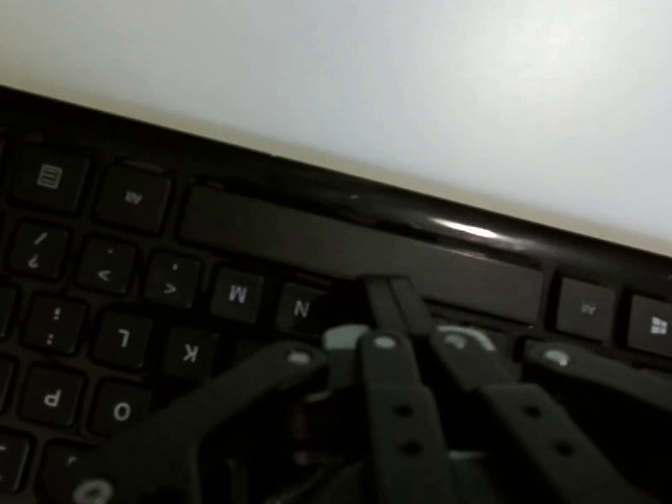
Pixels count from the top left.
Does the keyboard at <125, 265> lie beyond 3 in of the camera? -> yep
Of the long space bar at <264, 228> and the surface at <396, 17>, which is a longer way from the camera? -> the surface at <396, 17>
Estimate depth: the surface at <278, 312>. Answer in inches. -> 6.9 in
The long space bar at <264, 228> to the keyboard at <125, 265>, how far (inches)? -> 1.6 in
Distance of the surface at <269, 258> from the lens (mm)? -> 176 mm
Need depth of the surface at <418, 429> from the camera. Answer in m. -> 0.095 m
